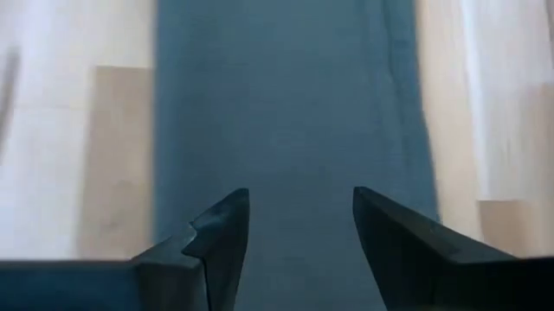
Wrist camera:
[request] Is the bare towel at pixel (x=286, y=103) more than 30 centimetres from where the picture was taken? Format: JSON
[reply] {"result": false}
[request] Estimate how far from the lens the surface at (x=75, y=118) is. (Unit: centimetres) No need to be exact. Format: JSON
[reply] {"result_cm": 17}
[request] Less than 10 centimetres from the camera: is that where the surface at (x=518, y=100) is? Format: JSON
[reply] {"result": false}
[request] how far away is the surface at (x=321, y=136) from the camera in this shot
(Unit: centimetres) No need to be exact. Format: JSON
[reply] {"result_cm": 19}
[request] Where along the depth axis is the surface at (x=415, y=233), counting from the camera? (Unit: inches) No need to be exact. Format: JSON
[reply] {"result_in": 3}
